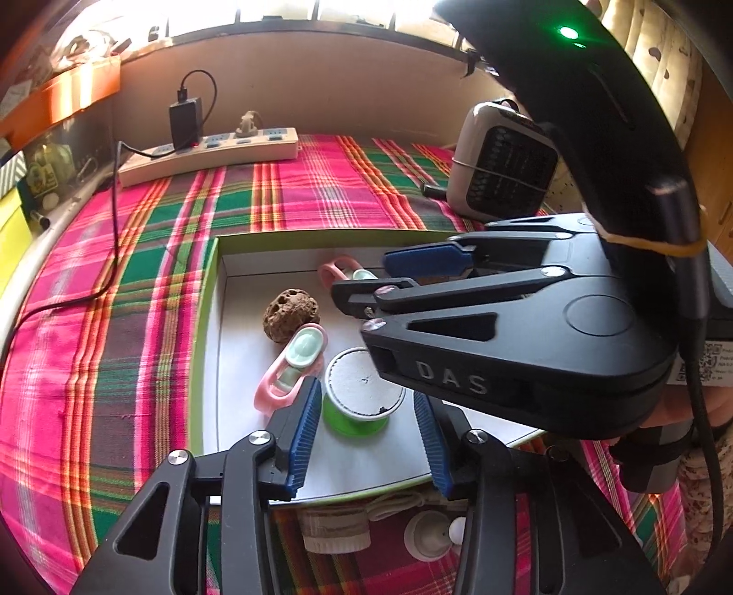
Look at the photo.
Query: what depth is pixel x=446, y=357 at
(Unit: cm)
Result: 6.0 cm
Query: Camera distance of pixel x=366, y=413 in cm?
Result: 10.4 cm
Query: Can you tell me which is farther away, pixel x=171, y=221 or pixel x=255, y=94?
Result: Pixel x=255, y=94
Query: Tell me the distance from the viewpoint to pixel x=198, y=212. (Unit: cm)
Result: 22.0 cm
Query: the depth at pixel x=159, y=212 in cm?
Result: 21.4 cm
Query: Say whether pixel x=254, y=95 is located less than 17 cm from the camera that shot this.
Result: Nope
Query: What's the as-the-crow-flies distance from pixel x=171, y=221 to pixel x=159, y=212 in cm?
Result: 3.1 cm
